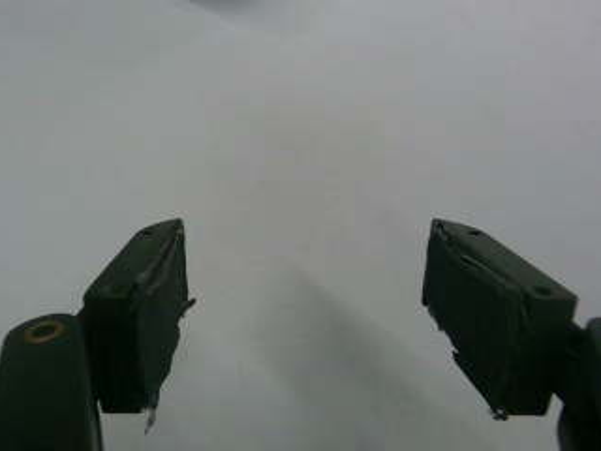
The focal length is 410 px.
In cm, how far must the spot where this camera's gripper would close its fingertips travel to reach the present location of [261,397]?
4.9

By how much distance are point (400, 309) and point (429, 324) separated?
0.034ft

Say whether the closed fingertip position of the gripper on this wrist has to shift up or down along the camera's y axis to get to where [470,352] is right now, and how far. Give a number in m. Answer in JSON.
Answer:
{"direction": "down", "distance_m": 0.019}

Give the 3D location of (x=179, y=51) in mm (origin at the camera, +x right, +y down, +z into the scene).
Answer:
(-60, -86, 198)

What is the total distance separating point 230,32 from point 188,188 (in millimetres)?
99

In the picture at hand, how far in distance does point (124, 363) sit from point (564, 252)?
161mm

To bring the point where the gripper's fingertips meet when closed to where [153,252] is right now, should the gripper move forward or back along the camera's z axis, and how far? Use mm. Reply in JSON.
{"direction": "back", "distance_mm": 33}

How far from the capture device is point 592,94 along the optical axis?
0.686 ft

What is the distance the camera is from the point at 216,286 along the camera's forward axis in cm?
14.0

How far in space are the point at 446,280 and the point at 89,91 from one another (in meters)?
0.17

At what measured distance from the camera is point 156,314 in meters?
0.07

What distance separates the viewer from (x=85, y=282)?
135 mm

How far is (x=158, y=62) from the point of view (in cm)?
19.2

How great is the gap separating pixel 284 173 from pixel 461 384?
0.10 metres

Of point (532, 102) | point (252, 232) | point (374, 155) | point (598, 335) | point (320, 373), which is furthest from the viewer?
point (532, 102)

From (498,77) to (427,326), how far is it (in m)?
0.14

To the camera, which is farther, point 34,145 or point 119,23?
point 119,23

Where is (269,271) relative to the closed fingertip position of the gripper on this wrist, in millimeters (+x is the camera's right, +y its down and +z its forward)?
(-12, 10, 32)

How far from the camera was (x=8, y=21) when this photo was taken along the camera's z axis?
198 millimetres

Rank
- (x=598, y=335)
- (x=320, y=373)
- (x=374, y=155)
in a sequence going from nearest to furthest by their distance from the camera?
(x=598, y=335) → (x=320, y=373) → (x=374, y=155)

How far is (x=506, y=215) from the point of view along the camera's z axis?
0.17 metres

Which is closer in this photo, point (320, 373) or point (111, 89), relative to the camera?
point (320, 373)

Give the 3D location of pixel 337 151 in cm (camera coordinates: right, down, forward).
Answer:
(1.5, -3.1, 17.5)

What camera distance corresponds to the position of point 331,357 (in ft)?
0.43

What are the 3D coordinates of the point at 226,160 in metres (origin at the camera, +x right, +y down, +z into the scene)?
(-0.031, -0.027, 0.167)

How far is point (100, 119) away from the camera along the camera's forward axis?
172 mm

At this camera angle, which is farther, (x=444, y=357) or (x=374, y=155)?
(x=374, y=155)
